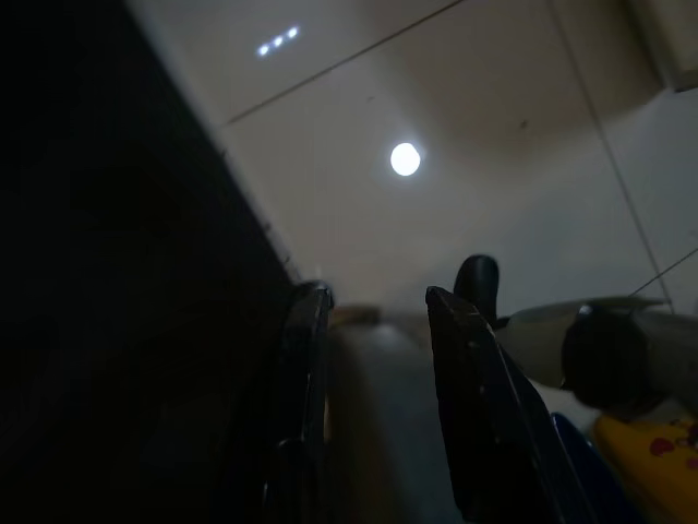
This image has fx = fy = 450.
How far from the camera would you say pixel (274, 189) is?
61.2 cm

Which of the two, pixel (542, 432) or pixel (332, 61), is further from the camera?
pixel (332, 61)

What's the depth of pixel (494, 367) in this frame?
7.7 cm

